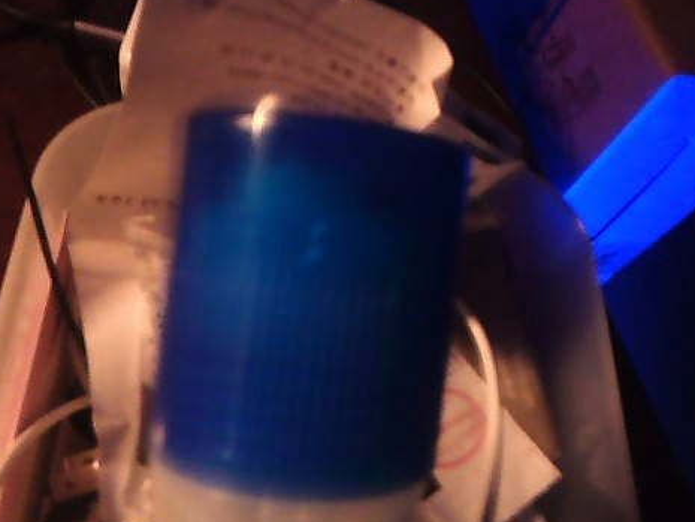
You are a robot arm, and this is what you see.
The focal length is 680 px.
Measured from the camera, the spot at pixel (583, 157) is 391 mm away.
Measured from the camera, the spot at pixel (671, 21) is 354 mm away.
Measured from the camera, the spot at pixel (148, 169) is 172 mm away.
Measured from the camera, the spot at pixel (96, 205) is 179 mm away.
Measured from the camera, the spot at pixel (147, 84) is 154 mm away.
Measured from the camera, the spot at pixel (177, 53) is 151 mm away.
